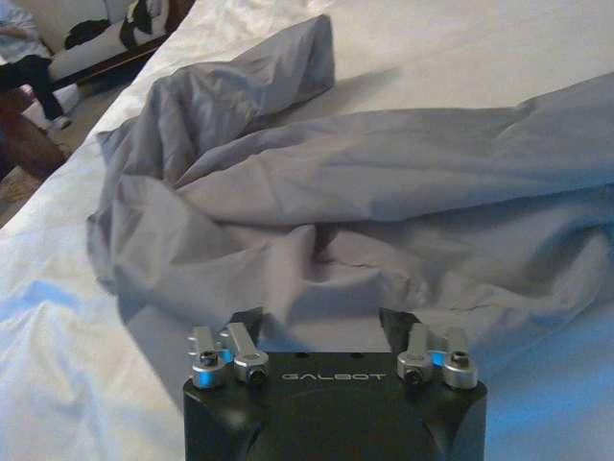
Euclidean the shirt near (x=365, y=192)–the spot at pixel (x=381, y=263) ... 6 cm
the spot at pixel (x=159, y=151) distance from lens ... 44 cm
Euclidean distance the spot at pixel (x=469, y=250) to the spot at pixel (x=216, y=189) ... 24 cm
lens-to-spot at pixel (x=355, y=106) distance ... 49 cm
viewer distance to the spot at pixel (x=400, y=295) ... 23 cm
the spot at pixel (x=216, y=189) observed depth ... 37 cm
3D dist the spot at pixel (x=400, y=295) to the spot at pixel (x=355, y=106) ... 33 cm
